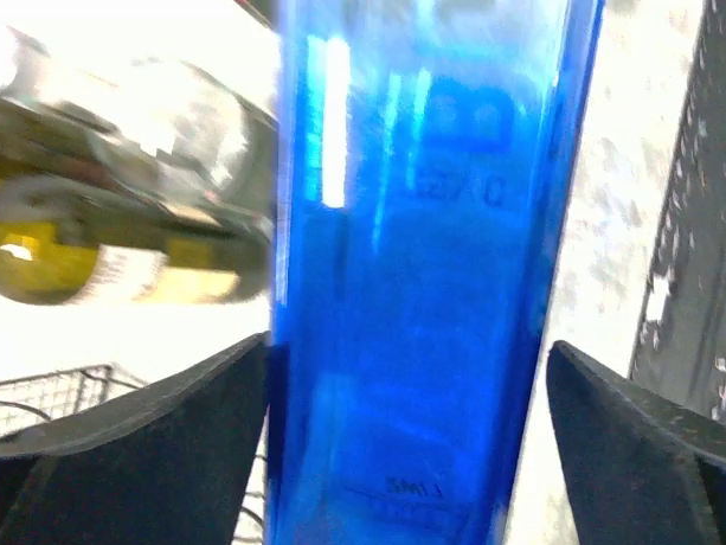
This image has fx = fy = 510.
Q: If the left and right halves of the photo were swapped, would the labelled bottle near x=64, y=243 end up in the left half?
A: no
Q: Would a left-to-right scan of this photo reach the long-necked bottle near x=434, y=97 before the labelled bottle near x=64, y=243?
A: no
Q: If someone wrongly assumed the labelled bottle near x=64, y=243 and the long-necked bottle near x=434, y=97 were equally far from the camera, would they underestimate or overestimate how big the long-necked bottle near x=434, y=97 is compared with the labelled bottle near x=64, y=243?
A: overestimate
